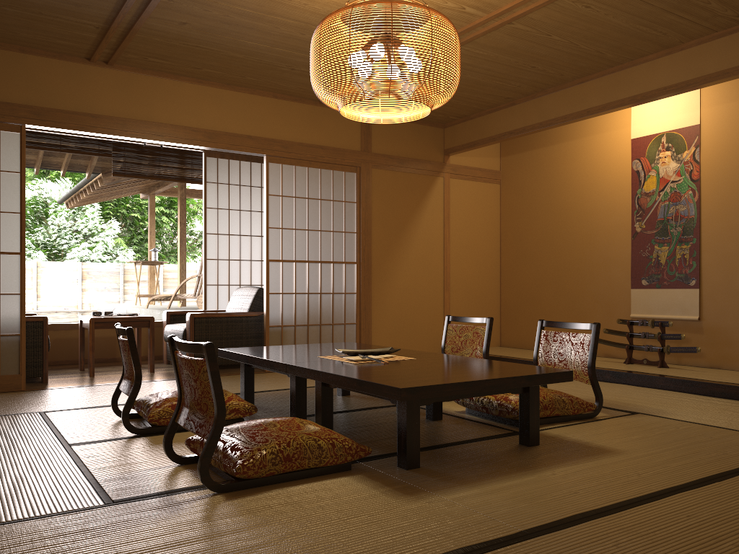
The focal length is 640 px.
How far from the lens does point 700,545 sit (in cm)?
183

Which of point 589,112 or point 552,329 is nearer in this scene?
point 589,112

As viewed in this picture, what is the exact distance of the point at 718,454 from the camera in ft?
9.32

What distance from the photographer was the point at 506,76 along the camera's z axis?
528 cm

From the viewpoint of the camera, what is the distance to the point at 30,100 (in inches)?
184

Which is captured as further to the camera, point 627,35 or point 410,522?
point 627,35

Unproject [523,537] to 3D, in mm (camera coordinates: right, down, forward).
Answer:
(456, 732, 1895)

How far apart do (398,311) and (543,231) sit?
177 centimetres

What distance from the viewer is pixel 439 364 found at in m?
3.22

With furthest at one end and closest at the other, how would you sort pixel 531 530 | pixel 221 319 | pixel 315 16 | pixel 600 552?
1. pixel 221 319
2. pixel 315 16
3. pixel 531 530
4. pixel 600 552

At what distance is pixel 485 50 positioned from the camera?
471 cm

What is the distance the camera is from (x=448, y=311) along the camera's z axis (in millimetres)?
6835

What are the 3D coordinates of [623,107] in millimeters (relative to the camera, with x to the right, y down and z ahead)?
(1990, -1433, 5019)

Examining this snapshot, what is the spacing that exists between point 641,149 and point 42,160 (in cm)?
663

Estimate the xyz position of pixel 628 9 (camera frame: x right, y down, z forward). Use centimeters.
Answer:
(163, -177, 403)

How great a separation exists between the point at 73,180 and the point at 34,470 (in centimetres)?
1817

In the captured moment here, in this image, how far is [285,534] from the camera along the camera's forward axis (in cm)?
191

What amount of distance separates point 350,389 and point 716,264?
3.73 meters

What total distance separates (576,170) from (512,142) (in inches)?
38.7

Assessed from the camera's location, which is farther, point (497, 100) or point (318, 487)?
point (497, 100)

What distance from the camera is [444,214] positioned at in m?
6.81

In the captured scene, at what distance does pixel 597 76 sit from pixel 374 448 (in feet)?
12.5

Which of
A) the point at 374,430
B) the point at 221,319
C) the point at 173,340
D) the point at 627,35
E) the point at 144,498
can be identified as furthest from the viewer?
the point at 221,319
